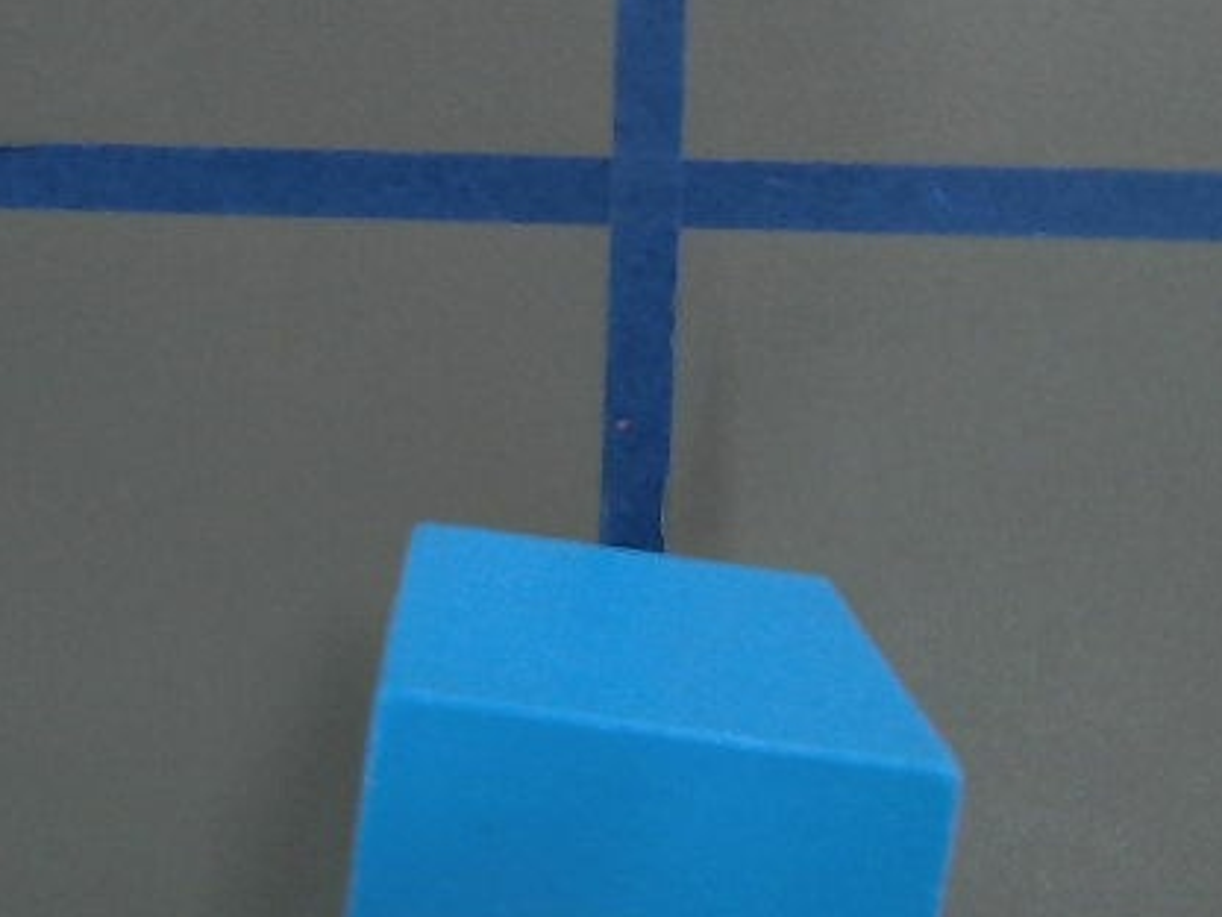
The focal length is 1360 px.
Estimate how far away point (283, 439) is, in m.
0.173
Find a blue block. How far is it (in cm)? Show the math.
Position in the image: (656, 768)
Endpoints: (368, 753), (954, 825)
Size in pixels = sqrt((954 - 368)**2 + (825 - 753)**2) = 590 px
Physical size ~ 4.6 cm
Distance from the camera = focal length * physical size / size in pixels = 1360 * 4.6 / 590 = 10.6 cm
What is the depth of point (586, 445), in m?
0.171
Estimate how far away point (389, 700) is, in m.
0.108
